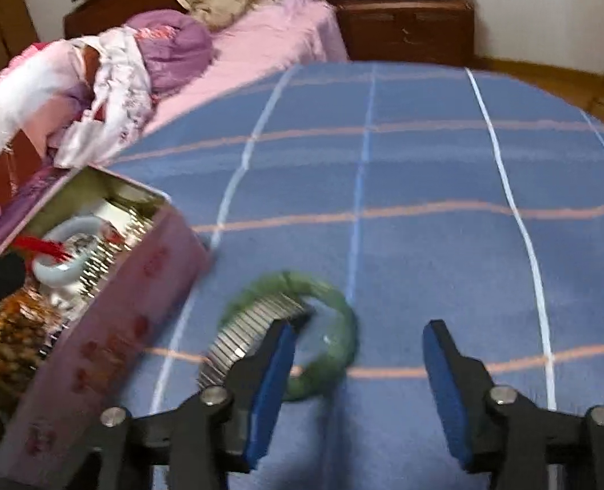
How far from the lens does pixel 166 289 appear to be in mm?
190

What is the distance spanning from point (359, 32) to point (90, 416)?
4.660ft

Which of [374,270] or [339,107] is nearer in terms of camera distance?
[374,270]

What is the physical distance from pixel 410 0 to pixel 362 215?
129.5 cm

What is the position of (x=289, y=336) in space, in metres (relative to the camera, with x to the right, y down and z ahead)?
(-0.004, 0.029, 0.108)

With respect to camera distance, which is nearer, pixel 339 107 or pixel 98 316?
pixel 98 316

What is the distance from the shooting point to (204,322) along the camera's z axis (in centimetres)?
18.3

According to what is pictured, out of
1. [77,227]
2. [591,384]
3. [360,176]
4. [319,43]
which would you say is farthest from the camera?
[319,43]

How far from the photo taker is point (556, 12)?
104.3 cm

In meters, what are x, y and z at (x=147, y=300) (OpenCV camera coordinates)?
(-0.087, 0.031, 0.181)

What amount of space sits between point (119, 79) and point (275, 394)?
922 millimetres

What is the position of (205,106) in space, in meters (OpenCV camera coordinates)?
(-0.104, -0.143, 0.338)

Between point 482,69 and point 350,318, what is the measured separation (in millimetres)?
1781

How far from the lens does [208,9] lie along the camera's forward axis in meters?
1.128

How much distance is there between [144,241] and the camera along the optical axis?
0.559ft

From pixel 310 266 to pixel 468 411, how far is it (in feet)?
0.420

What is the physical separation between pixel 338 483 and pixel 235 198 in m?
0.185

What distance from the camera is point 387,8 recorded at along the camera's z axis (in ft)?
3.527

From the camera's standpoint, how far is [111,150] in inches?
27.28

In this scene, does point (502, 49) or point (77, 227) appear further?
point (502, 49)

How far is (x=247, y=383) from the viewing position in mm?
81

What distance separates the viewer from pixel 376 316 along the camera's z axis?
0.159 m

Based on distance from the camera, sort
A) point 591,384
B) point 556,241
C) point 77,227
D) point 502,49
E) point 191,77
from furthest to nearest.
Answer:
1. point 502,49
2. point 191,77
3. point 77,227
4. point 556,241
5. point 591,384
